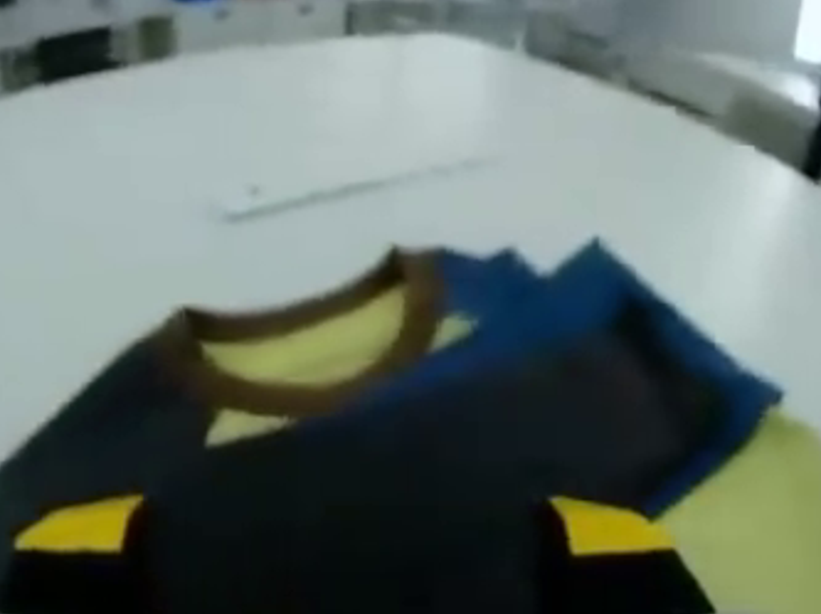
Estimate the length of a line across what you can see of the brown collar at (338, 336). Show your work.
Actual size ≈ 12.8 cm
Edge pixels: (180, 381), (439, 308)
Size in pixels = √((439 − 180)² + (381 − 308)²) = 269 px
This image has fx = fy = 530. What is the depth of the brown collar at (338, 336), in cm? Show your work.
Distance = focal length × actual size ÷ size in pixels = 530 × 12.8 ÷ 269 = 25.2 cm
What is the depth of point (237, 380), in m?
0.219
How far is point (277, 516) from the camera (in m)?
0.162
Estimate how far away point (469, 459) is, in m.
0.181
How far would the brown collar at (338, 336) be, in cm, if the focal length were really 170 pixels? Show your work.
Distance = focal length × actual size ÷ size in pixels = 170 × 12.8 ÷ 269 = 8.1 cm
